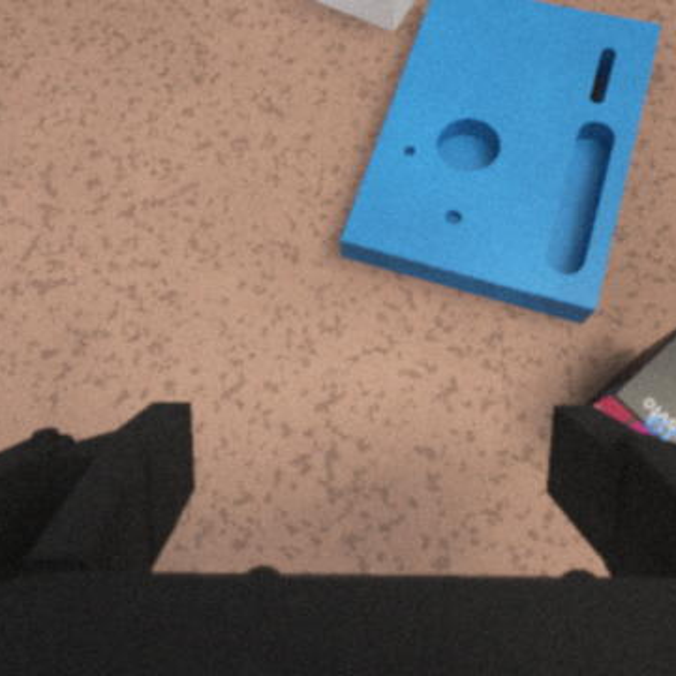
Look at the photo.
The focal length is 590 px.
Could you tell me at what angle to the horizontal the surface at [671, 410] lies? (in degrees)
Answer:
0
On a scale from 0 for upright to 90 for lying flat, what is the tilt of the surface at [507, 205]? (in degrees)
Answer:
90
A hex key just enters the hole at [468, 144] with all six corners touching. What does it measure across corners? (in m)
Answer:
0.024
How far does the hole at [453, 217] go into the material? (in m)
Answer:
0.004
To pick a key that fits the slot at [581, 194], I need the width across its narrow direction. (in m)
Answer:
0.013
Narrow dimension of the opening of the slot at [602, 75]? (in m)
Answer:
0.005
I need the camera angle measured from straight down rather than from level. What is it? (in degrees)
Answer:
19
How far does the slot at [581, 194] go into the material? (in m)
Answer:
0.010
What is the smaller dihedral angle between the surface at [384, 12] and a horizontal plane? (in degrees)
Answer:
90
